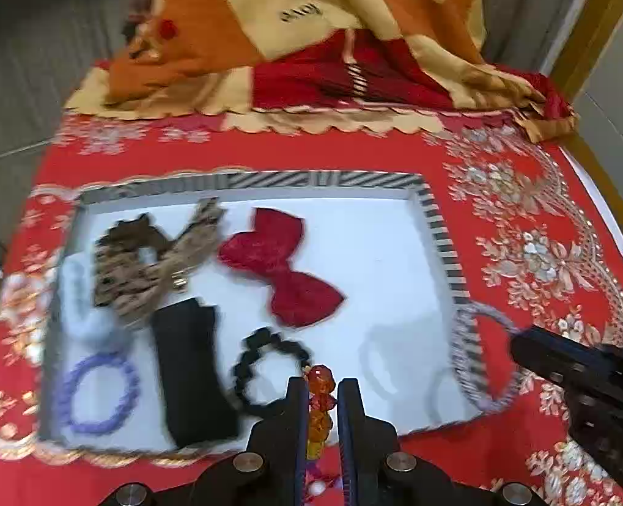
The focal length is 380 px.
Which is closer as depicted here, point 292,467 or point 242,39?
point 292,467

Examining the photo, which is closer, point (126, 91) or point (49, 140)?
point (126, 91)

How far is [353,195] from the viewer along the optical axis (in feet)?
1.191

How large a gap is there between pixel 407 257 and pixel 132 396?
259 mm

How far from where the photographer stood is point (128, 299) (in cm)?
24.5

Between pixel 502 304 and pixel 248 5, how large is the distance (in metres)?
0.476

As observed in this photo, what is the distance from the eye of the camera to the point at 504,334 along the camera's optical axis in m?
0.307

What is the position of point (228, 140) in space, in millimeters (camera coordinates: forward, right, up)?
(406, -93, 128)

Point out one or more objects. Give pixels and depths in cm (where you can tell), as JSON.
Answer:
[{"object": "amber bead bracelet", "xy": [320, 398]}, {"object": "tray", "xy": [438, 244], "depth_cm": 31.9}]

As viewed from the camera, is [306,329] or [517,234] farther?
[517,234]

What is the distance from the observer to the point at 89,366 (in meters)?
0.250

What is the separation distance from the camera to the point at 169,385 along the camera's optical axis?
22.8 cm

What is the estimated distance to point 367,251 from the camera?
33.4cm

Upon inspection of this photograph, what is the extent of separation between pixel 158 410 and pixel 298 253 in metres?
0.172

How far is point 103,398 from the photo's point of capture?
9.46 inches

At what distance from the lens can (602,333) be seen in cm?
31.7

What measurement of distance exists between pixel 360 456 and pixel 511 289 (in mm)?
317

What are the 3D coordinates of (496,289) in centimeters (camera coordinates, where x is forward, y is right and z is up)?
(33.4, 17.9, -3.1)
